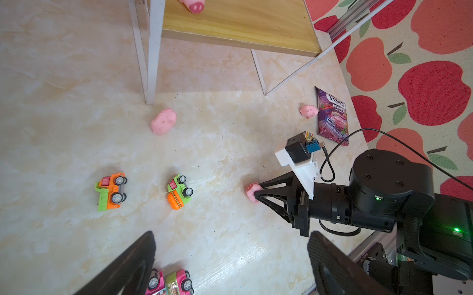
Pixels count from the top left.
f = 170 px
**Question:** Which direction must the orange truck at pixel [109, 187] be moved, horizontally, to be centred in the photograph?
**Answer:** right

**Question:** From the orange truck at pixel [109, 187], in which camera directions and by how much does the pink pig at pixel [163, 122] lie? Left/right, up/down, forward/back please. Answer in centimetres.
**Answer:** 5.3 right, 9.2 up and 5.3 forward

